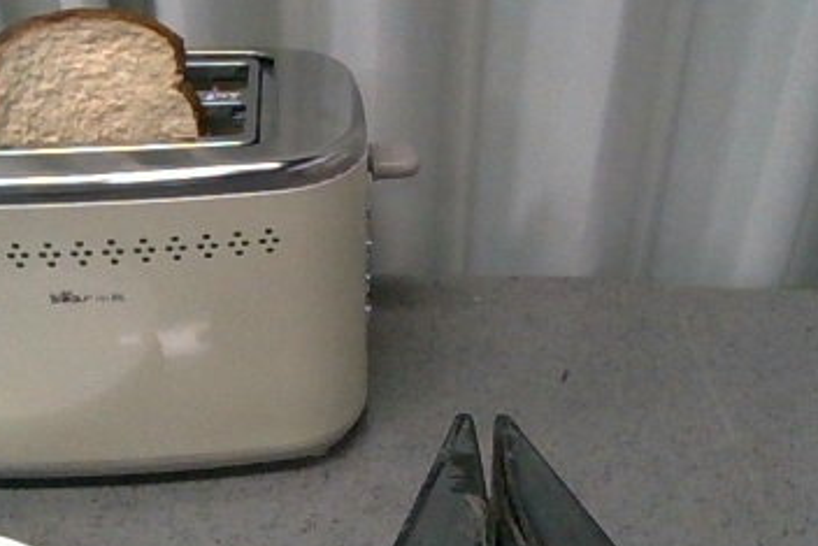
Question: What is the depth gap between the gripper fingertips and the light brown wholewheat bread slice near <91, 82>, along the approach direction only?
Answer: 32 centimetres

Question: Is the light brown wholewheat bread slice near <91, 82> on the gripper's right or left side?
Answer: Left

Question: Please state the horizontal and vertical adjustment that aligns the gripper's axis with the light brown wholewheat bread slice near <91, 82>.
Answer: Left by 14 centimetres, then down by 8 centimetres

